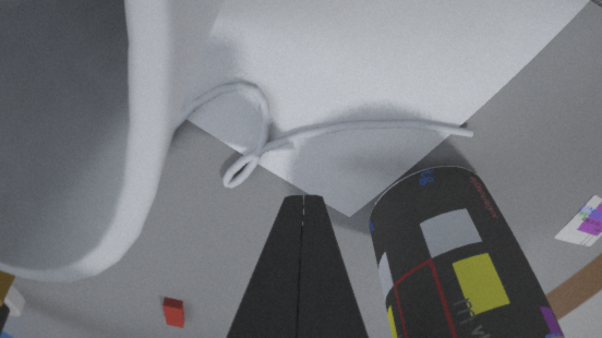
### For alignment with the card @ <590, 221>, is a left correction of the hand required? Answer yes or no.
no

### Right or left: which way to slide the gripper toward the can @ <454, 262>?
Right, I think.

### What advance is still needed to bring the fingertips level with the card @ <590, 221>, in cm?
I'd say 4.4cm.

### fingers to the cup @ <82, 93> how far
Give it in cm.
approx 9.7cm

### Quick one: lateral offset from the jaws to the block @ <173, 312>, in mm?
Roughly 121mm left.

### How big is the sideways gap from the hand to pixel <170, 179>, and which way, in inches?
Looks like 3.0in left.

